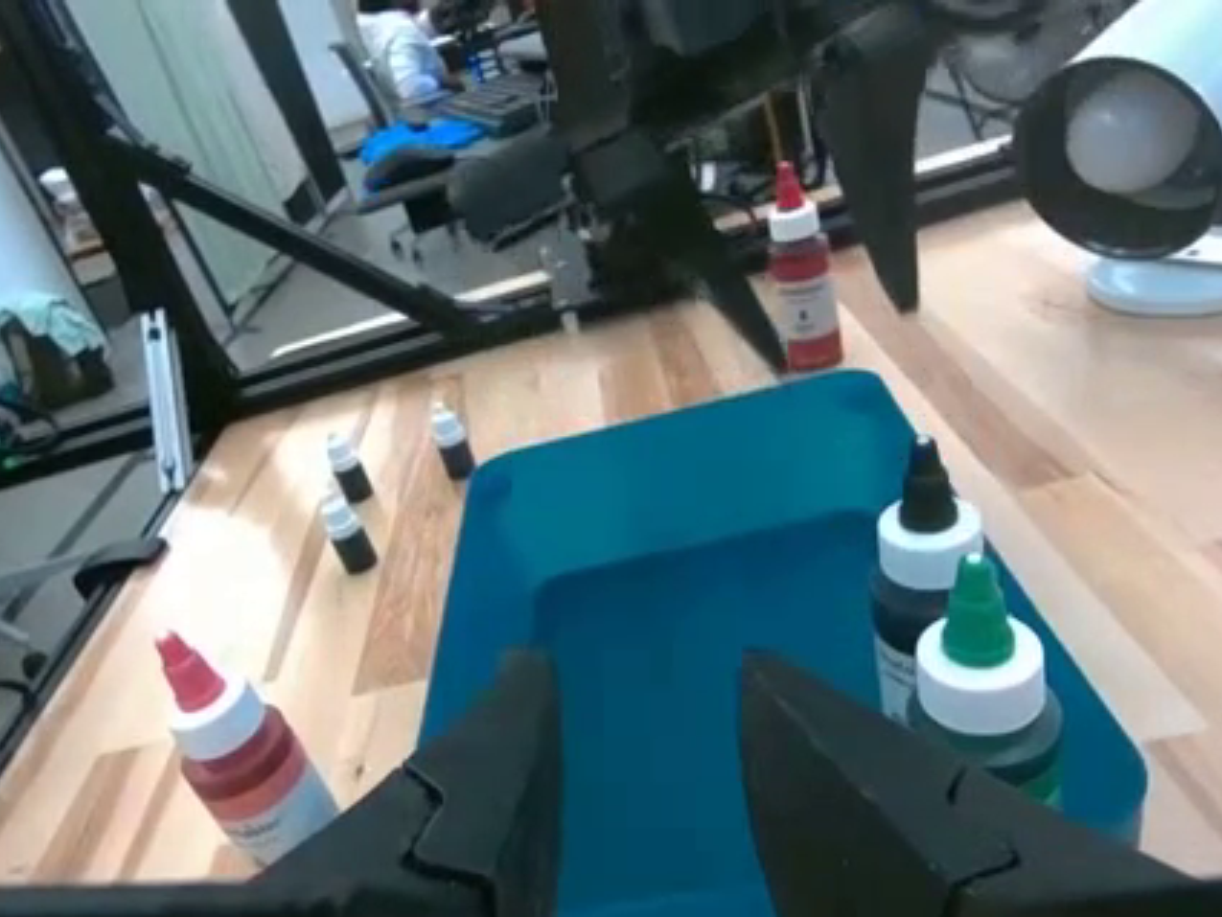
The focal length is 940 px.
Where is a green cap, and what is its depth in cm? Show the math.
Location: (976, 633)
Edge pixels: (979, 553), (979, 665)
Size in pixels = 665 − 553 = 112 px
Actual size ≈ 2.5 cm
Depth = focal length × actual size / size in pixels = 940 × 2.5 / 112 = 21.0 cm
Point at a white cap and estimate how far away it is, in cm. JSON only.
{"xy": [981, 702], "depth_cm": 20.5}
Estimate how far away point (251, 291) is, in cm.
470.8
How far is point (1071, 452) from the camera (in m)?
0.43
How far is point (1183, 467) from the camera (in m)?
0.40
